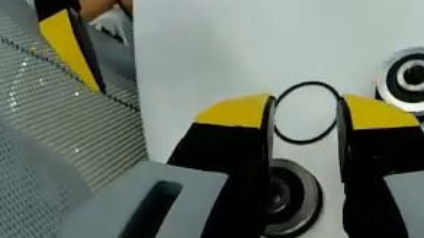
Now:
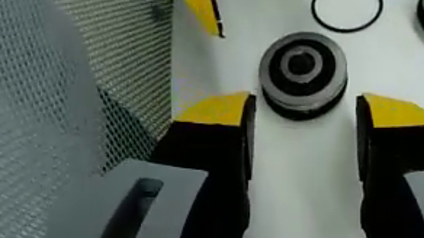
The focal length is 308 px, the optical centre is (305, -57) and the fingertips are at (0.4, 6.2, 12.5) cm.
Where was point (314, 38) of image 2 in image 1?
[281, 166]
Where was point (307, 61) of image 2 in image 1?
[277, 194]
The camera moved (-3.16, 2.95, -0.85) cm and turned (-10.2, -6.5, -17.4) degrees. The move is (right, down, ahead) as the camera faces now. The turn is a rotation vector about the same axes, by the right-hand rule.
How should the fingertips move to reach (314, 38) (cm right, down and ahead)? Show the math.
In image 1: (281, 166)
Lens distortion: too large to triangulate
Depth ~ 14.8 cm
Right of the camera = (x - centre x) * depth / focal length = (314 - 305) * 14.8 / 308 = 0.4 cm
Down from the camera = (y - centre y) * depth / focal length = (38 - (-57)) * 14.8 / 308 = 4.6 cm
Offset = (right, down, depth) - fingertips = (0.4, 4.6, 14.8) - (0.4, 6.2, 12.5) = (0.0, -1.6, 2.3) cm
Between the fingers? no
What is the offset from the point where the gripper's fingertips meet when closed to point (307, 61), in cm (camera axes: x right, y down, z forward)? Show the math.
In image 1: (277, 194)
Lens distortion: too large to triangulate
Depth ~ 13.6 cm
Right of the camera ~ 0.1 cm
Down from the camera ~ 5.5 cm
Offset = (right, down, depth) - fingertips = (0.1, 5.5, 13.6) - (0.4, 6.2, 12.5) = (-0.3, -0.7, 1.1) cm
Between the fingers? maybe
